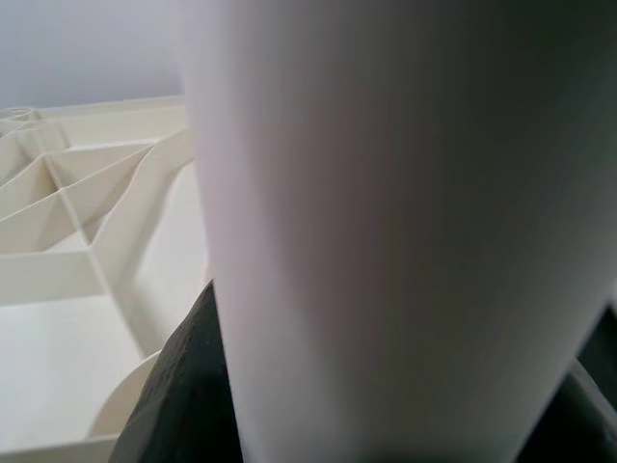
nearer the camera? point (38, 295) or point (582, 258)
point (582, 258)
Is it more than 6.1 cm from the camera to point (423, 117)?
no
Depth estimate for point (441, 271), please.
5.0 cm
